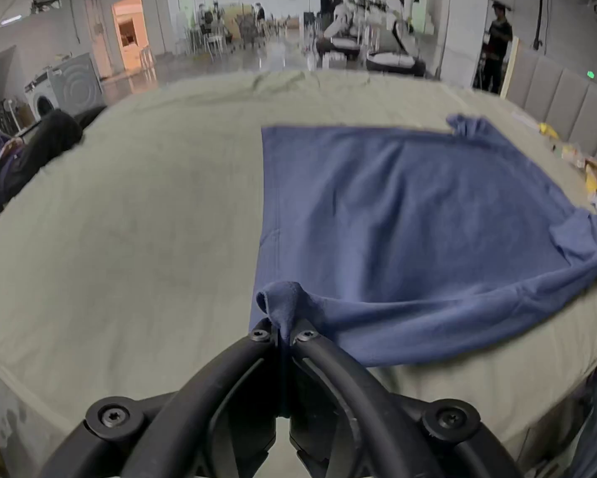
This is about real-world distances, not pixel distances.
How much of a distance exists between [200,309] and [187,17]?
7.186m

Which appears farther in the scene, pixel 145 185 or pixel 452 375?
pixel 145 185

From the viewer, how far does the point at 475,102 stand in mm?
660

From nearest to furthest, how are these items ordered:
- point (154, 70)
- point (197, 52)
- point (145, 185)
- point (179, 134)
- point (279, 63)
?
point (145, 185) < point (179, 134) < point (279, 63) < point (154, 70) < point (197, 52)

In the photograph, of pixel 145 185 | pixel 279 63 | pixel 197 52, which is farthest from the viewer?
pixel 197 52

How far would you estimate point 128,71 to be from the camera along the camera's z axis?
3.893 metres

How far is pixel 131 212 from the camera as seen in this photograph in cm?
28.3

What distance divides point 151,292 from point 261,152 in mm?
267

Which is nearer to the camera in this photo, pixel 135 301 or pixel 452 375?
pixel 452 375

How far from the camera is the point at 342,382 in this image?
6.6cm

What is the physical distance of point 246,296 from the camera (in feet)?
0.703

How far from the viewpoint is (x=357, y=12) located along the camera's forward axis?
2.225 meters

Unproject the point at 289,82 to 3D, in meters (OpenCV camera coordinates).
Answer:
(-0.024, -0.488, 0.639)

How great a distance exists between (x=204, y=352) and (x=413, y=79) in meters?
1.125

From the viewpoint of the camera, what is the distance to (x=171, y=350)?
0.179 metres

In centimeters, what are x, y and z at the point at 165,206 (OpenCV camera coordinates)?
(-18.0, -4.1, 28.8)

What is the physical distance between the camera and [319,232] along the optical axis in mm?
252

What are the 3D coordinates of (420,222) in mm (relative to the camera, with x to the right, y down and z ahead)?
(144, -17, 257)

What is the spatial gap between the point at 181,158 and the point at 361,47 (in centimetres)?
402.8

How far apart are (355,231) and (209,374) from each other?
0.691 feet

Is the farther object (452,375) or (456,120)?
(456,120)

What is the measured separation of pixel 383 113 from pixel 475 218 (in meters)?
0.352

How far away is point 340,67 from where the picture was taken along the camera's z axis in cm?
262.1
